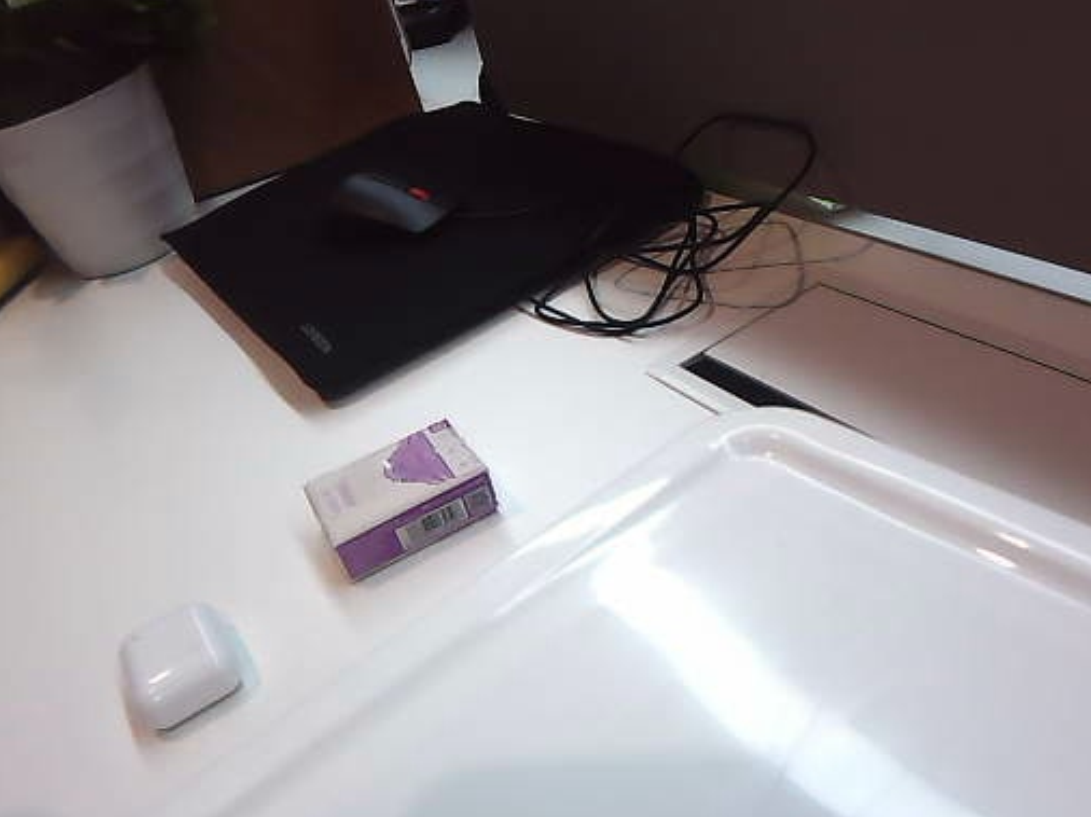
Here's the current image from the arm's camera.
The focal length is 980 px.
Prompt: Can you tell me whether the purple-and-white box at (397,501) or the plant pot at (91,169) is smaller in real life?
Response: The purple-and-white box.

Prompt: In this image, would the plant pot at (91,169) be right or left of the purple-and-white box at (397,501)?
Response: Left.

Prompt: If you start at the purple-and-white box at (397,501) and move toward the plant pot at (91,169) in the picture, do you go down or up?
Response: Up.

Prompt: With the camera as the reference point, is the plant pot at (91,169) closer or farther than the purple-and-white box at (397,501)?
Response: Farther.

